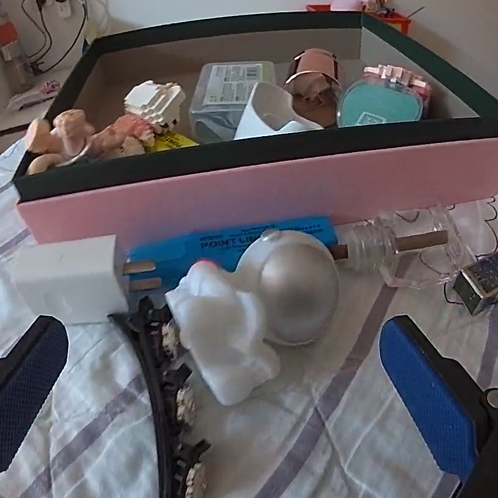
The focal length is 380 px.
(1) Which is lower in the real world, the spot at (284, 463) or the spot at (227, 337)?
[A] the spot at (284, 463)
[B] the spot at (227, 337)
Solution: [A] the spot at (284, 463)
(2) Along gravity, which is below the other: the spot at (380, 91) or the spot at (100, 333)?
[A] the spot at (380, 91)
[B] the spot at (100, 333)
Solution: [B] the spot at (100, 333)
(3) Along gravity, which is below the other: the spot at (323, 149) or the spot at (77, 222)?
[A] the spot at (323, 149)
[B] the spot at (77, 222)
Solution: [B] the spot at (77, 222)
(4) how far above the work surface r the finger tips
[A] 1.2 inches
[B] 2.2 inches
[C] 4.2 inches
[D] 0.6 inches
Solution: [A] 1.2 inches
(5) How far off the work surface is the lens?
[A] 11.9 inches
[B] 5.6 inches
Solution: [B] 5.6 inches
